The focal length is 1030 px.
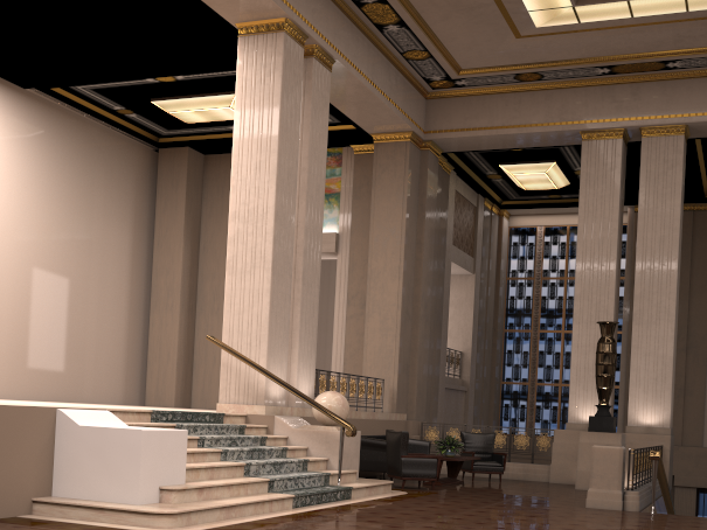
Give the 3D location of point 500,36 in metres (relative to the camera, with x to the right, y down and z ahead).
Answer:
(2.37, -3.67, 17.62)

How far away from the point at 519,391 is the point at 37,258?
13287 mm

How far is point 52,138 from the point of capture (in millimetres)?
18622

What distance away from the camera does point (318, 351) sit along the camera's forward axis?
93.5ft

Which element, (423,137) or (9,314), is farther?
(423,137)

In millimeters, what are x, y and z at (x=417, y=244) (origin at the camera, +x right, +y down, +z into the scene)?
(1223, -373, 20162)

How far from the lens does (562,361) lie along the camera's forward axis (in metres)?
26.2

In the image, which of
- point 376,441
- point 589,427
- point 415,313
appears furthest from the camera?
point 415,313

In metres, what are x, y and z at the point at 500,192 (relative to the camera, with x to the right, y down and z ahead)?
(3.48, -1.69, 25.30)

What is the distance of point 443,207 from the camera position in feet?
72.0

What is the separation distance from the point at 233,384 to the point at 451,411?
1008 cm

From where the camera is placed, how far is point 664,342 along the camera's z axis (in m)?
18.3

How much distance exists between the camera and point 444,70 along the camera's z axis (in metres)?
19.1

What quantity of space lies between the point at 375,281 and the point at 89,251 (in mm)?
5500

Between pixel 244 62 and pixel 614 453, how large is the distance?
722 cm

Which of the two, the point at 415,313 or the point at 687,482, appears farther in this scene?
the point at 687,482

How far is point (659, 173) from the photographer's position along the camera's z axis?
18826 millimetres

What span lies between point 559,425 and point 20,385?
13.9m

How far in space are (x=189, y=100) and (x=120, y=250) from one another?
3.74m

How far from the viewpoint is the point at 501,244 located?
26472 mm

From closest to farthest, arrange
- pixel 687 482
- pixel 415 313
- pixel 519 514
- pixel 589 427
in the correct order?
pixel 519 514 → pixel 589 427 → pixel 415 313 → pixel 687 482

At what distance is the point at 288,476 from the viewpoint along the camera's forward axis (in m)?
11.3

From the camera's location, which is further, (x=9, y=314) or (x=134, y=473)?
(x=9, y=314)
